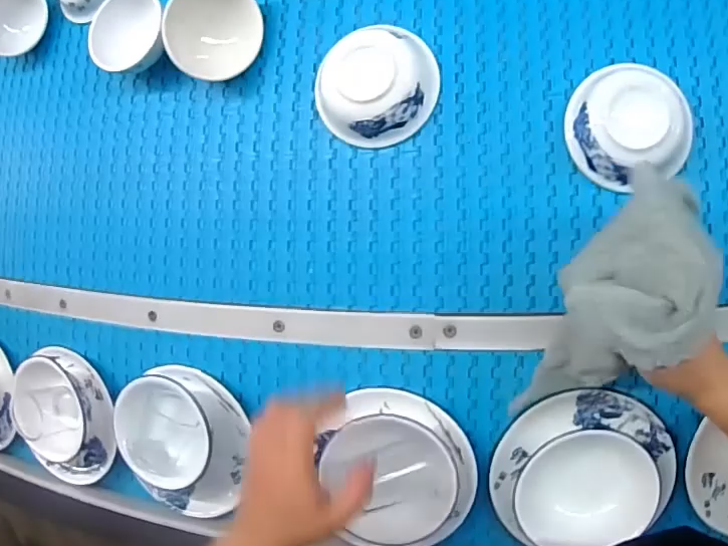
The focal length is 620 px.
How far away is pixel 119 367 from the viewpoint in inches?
24.89

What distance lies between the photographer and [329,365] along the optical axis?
0.565 m

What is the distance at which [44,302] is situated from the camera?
2.180ft

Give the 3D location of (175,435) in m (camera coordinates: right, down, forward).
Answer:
(-0.181, 0.161, 0.570)

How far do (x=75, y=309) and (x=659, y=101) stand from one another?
2.042 ft

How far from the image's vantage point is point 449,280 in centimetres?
53.5

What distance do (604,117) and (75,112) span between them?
22.50 inches

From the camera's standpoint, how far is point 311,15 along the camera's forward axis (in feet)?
1.876

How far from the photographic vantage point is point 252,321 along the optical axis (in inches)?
23.05

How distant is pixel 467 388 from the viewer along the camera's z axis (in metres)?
0.532

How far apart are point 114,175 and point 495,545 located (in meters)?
0.532

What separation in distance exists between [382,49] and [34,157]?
462 mm

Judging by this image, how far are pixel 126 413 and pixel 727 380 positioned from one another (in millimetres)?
507

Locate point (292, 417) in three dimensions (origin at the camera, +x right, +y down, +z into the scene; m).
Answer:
(-0.047, 0.096, 0.402)

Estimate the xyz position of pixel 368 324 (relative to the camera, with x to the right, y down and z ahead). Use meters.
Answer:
(0.004, 0.046, 0.553)

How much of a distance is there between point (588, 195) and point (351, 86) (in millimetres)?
222

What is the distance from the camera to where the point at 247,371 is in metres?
0.587

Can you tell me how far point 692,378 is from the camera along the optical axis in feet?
1.148
